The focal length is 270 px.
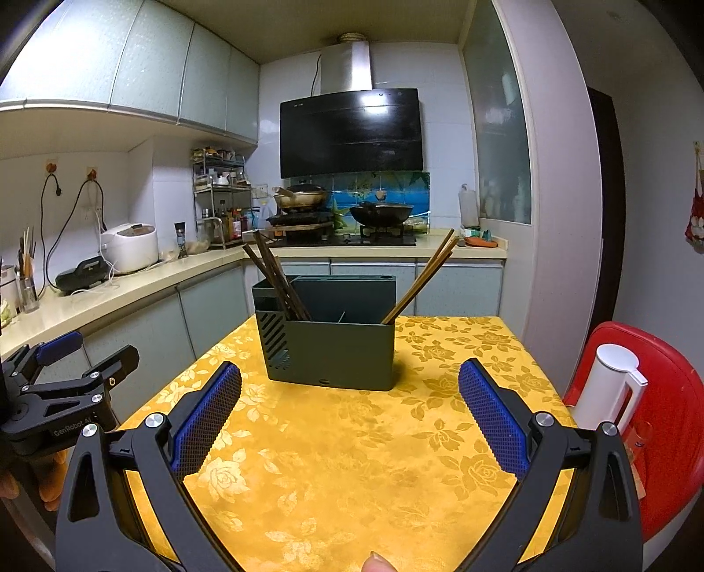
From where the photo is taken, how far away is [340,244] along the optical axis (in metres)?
1.21

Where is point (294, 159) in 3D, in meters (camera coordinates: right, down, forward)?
(-0.329, -0.775, 1.476)

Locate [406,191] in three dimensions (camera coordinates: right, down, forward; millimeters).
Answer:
(340, -586, 1527)

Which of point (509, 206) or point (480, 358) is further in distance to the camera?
point (509, 206)

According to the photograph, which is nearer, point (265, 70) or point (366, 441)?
point (366, 441)

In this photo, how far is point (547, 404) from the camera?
30.0 centimetres

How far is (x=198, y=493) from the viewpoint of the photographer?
199 mm

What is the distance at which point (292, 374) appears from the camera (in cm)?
41.7

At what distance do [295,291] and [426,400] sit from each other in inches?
10.15

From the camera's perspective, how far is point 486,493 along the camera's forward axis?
0.19 metres

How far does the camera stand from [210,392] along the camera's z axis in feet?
0.28

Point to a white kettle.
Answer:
(610, 383)

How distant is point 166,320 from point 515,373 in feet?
3.26

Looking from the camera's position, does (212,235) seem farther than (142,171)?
Yes

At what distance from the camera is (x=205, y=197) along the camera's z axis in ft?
4.49

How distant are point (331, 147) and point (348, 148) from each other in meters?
0.10

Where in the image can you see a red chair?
(660, 418)

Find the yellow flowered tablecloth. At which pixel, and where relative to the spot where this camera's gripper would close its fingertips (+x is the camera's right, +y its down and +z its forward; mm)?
(352, 462), offset (2, 160, 134)

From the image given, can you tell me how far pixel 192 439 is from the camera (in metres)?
0.07

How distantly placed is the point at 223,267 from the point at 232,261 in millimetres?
54

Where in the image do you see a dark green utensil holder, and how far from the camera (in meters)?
(339,352), 0.386 meters
